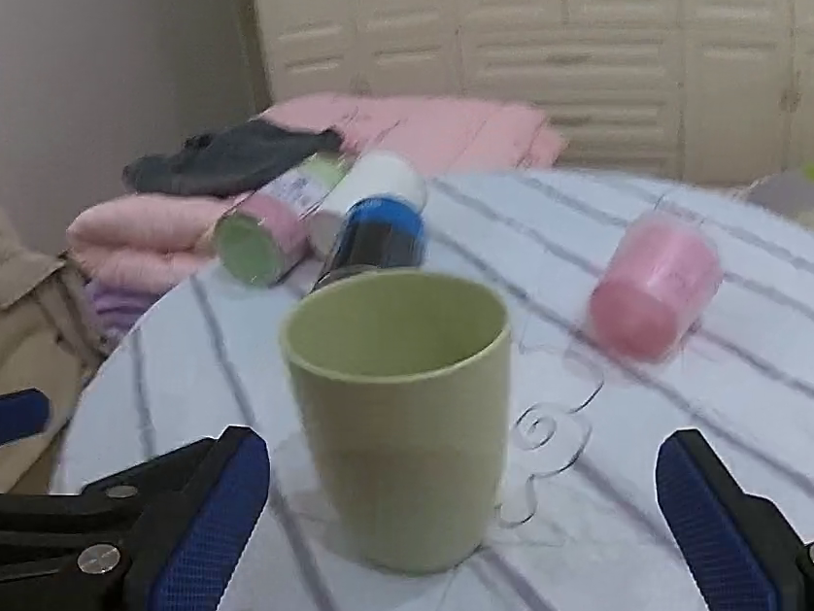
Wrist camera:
How much is the width of the pale green cup at (397,358)?
A) 147 mm
B) 69 mm
Answer: B
What does the pale green cup at (397,358) measure lengthwise?
A) 117 mm
B) 76 mm
Answer: A
How far does the pink cup at (661,279) extend at its longest?
A) 51 mm
B) 146 mm
C) 87 mm
D) 30 mm
Answer: C
